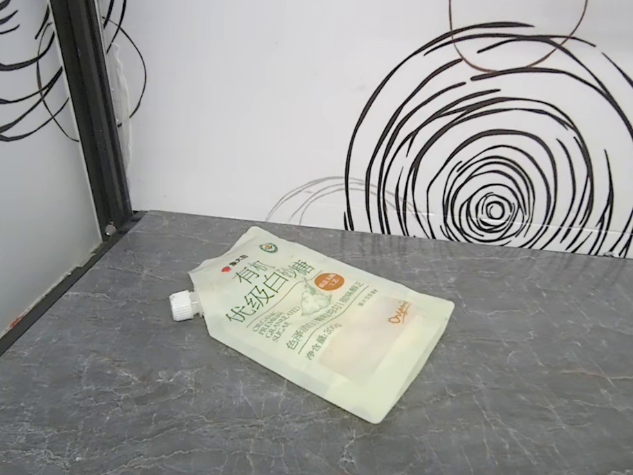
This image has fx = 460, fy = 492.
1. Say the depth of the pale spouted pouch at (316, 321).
about 0.337 meters
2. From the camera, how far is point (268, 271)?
about 0.390 meters
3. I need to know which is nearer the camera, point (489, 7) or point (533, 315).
point (533, 315)
